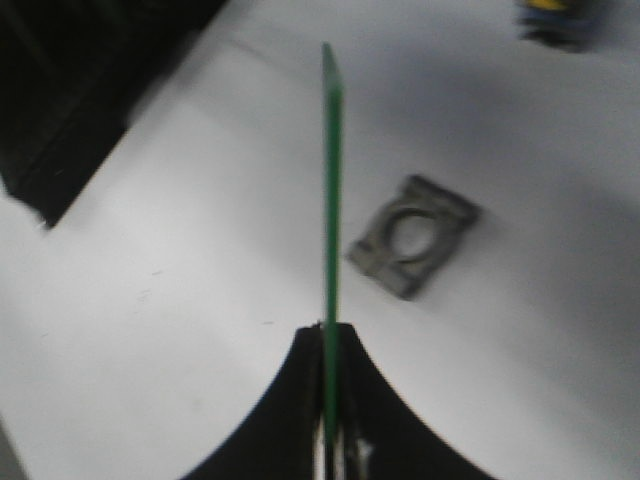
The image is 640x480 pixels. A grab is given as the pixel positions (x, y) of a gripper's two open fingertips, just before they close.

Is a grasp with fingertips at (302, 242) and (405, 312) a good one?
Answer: No

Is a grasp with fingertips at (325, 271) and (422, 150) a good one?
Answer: No

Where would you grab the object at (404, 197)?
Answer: [[368, 206], [462, 274]]

